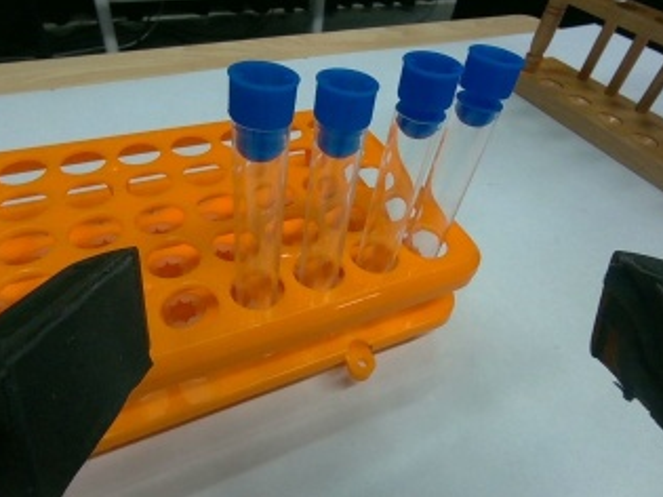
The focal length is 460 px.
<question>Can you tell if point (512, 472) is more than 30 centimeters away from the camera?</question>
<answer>No</answer>
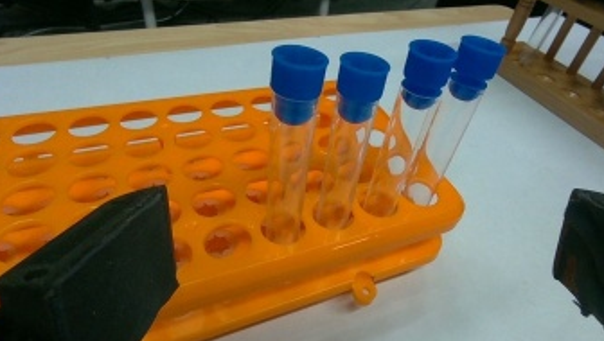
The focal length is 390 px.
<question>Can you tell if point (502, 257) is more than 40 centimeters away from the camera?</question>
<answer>No</answer>
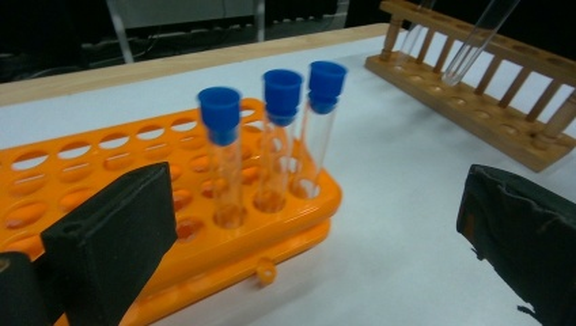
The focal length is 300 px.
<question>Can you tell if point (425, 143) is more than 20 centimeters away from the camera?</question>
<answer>Yes</answer>
